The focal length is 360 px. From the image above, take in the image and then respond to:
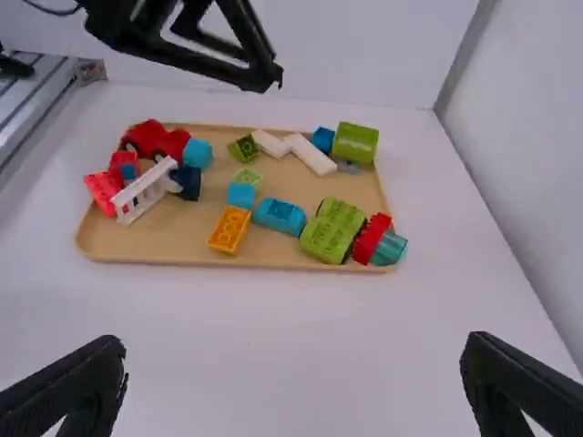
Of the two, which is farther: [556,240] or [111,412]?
[556,240]

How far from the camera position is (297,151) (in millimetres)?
550

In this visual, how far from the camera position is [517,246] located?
0.51 metres

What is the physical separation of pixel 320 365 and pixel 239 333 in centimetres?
8.6

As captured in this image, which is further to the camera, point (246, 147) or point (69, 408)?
point (246, 147)

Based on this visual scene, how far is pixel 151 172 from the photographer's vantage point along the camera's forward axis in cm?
43.3

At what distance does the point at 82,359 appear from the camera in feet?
0.26

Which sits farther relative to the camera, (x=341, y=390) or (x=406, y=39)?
(x=406, y=39)

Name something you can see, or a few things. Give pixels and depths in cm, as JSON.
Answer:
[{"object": "red car", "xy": [155, 139], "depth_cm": 49.8}, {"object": "wooden tray", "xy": [301, 265], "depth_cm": 41.2}]

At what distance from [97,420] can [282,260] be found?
340mm

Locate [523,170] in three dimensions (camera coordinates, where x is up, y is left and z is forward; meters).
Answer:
(0.075, -0.330, 0.506)

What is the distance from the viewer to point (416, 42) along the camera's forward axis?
0.62 m

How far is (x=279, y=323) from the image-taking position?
370 millimetres

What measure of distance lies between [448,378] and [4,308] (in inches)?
17.43

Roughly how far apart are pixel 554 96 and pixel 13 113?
2.404ft

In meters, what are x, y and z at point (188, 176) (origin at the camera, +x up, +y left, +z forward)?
(0.059, 0.131, 0.448)

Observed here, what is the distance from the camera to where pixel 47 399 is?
0.07 metres

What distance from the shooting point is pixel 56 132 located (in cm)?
53.3
